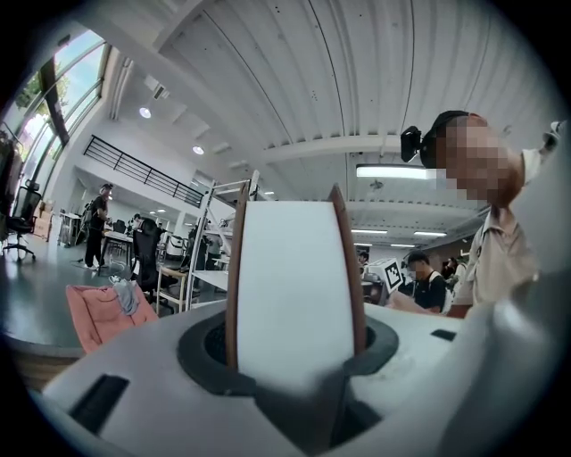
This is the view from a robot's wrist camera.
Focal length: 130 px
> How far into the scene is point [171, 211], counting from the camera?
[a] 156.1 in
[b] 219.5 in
[b]
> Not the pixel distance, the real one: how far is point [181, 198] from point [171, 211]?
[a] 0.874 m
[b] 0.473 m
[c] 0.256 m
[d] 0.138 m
[a]
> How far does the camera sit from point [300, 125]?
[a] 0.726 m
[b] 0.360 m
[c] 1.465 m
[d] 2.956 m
[c]
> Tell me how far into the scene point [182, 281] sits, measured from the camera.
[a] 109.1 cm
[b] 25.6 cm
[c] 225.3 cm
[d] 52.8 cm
[a]
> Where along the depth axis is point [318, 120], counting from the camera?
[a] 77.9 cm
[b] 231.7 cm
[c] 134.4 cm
[c]
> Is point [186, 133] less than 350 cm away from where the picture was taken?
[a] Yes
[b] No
[b]
